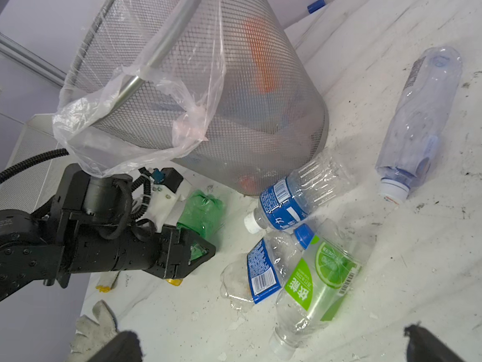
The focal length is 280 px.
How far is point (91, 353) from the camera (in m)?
0.599
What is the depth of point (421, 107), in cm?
33.0
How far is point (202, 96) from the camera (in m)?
0.257
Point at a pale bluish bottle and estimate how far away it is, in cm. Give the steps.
Position in the image: (411, 144)
Opposite edges: (391, 200), (446, 46)
Size in pixels = √((446 - 391)² + (200 - 46)²) = 164 px
Real size ≈ 19.1 cm
Distance = focal length · real size / size in pixels = 280 · 19.1 / 164 = 32.6 cm
